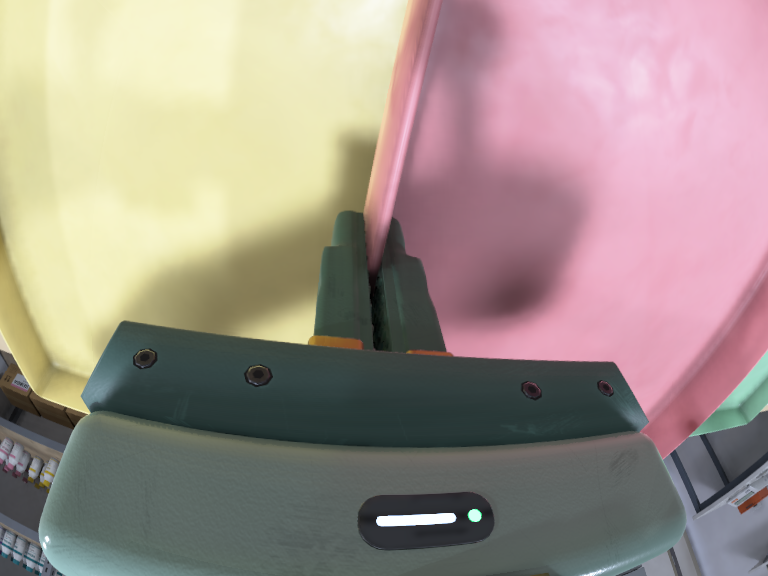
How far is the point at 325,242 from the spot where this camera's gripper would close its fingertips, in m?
0.097

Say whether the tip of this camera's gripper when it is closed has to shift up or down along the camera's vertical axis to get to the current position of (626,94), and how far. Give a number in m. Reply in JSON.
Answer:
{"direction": "up", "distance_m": 0.063}

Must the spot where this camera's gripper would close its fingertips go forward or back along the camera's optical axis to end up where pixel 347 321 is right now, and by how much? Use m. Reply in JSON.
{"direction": "back", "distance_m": 0.060}

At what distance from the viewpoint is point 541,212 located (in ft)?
0.522

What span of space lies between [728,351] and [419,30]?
0.361 meters

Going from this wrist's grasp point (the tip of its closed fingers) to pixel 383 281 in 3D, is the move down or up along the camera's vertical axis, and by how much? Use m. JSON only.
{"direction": "down", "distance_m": 0.020}

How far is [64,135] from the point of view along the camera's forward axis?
0.174 metres

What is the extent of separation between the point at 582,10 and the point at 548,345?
0.605ft

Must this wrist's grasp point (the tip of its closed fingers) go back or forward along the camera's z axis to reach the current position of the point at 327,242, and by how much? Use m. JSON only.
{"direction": "forward", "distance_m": 0.092}

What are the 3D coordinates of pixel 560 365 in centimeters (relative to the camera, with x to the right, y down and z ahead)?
(3.9, 1.7, 7.4)

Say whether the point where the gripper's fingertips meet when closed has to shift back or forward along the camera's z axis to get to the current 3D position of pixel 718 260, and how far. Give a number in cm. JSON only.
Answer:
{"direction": "forward", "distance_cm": 3.7}

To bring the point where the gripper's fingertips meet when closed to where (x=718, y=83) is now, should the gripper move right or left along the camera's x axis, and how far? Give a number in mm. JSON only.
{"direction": "right", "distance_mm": 179}

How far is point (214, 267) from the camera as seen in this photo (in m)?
0.249

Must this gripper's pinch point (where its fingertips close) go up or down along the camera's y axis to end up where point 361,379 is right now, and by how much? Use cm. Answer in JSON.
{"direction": "down", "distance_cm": 3.7}

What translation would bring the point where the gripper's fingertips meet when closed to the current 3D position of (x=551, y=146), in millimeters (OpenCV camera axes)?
(79, -38, -11)

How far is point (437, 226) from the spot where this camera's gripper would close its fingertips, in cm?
3.3

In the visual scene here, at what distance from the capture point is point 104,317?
0.889 ft

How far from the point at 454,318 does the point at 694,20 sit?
201 millimetres

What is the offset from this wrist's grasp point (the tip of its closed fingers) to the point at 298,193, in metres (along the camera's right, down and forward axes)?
(-0.045, -0.036, 0.069)

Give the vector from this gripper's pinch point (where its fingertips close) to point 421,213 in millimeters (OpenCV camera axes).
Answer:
(24, -10, 5)
